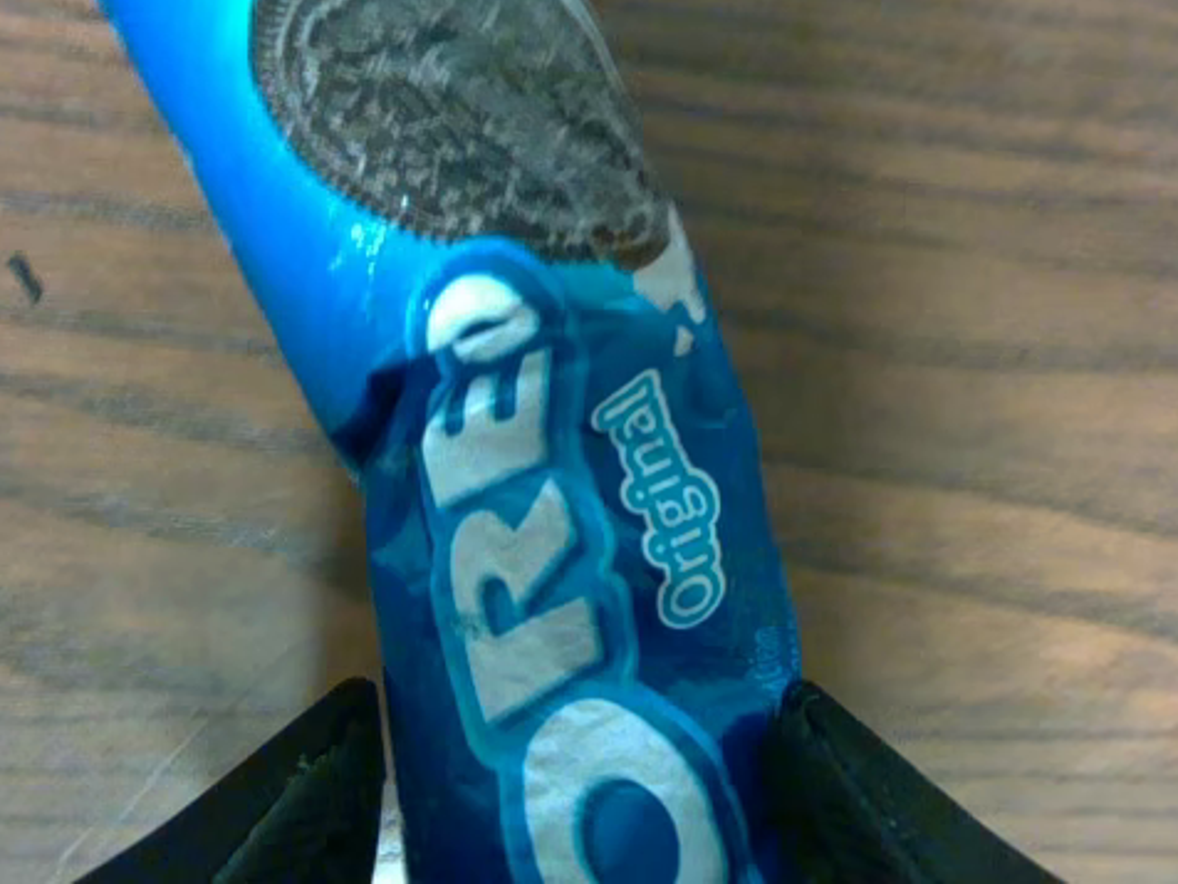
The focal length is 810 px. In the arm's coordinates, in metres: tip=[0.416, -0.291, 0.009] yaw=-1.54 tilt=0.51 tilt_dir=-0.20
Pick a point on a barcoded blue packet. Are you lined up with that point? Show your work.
Barcoded blue packet: at (407, 130)
Spot straight below the gripper: (562, 724)
Offset right in the image ≈ -0.018 m
Offset up in the image ≈ 0.062 m
Image right, in the arm's axes = (cos(yaw), sin(yaw)) = (cos(-1.54), sin(-1.54)) = (0.031, -1.000)
Image up, in the arm's axes = (-sin(yaw), cos(yaw)) = (1.000, 0.031)
Move = offset right × image right + offset up × image up = -0.018 × (0.031, -1.000) + 0.062 × (1.000, 0.031) = (0.061, 0.020) m
Target = tip + move = (0.416, -0.291) + (0.061, 0.020) = (0.477, -0.271) m
Length of the move = √(0.061² + 0.020²) = 0.064 m
Lined up (within 0.02 m)? 0.064 ≥ 0.02, so no
